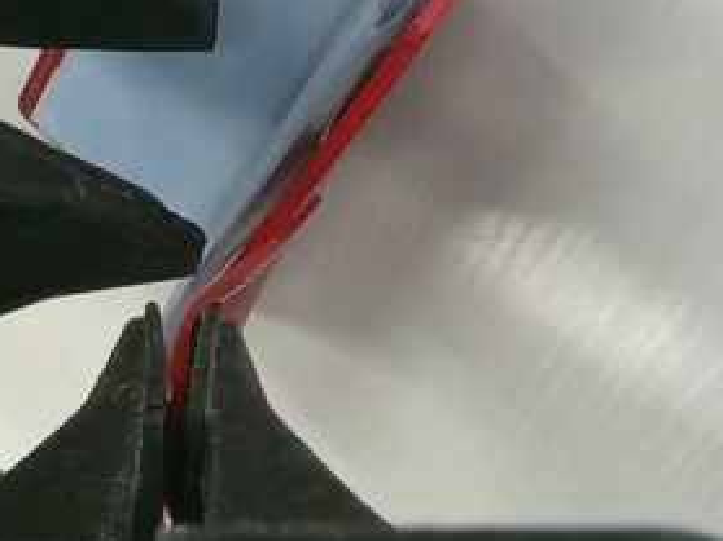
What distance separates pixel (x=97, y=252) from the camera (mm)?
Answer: The photo places pixel (x=97, y=252) at a depth of 171 mm.
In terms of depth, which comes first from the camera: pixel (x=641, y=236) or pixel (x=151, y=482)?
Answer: Measured from the camera, the closer of pixel (x=641, y=236) and pixel (x=151, y=482) is pixel (x=151, y=482).
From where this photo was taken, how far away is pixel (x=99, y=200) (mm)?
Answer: Relative to the camera, pixel (x=99, y=200) sits at a depth of 160 mm.
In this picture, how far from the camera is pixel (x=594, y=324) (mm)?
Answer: The depth of pixel (x=594, y=324) is 226 mm.
